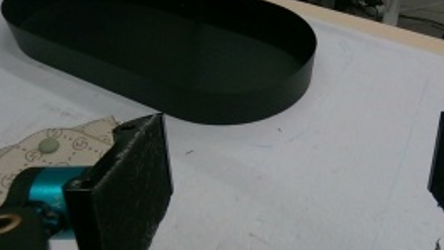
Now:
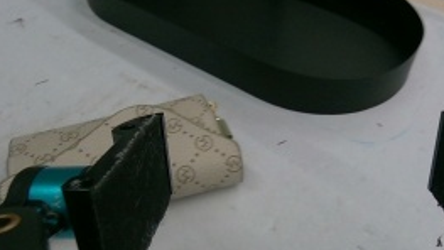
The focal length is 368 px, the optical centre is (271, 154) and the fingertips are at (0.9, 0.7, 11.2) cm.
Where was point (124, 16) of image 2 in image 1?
[50, 53]
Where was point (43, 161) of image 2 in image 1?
out of view
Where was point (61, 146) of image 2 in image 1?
out of view
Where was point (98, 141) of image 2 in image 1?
[8, 162]
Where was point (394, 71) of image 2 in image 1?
[290, 81]
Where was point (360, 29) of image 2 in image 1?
[269, 48]
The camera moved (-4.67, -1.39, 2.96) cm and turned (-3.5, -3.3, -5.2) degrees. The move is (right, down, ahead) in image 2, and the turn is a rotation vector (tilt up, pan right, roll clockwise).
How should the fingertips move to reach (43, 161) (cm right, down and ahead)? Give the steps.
In image 1: out of view, so can't triangulate
Depth by eye ≈ 16.8 cm
Right of the camera = (x − centre x) × depth ÷ focal length = (43 − 271) × 16.8 ÷ 368 = -10.4 cm
Down from the camera = (y − centre y) × depth ÷ focal length = (161 − 154) × 16.8 ÷ 368 = 0.3 cm
From the fingertips = (right, down, depth) − fingertips = (-10.4, 0.3, 16.8) − (0.9, 0.7, 11.2) = (-11.3, -0.4, 5.6) cm
Would the fingertips close on that exact spot? no
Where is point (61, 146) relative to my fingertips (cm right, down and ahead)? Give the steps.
In image 1: out of view, so can't triangulate
Depth by eye ≈ 17.5 cm
Right of the camera = (x − centre x) × depth ÷ focal length = (61 − 271) × 17.5 ÷ 368 = -10.0 cm
Down from the camera = (y − centre y) × depth ÷ focal length = (146 − 154) × 17.5 ÷ 368 = -0.4 cm
From the fingertips = (right, down, depth) − fingertips = (-10.0, -0.4, 17.5) − (0.9, 0.7, 11.2) = (-10.9, -1.1, 6.3) cm
Would the fingertips close on that exact spot? no
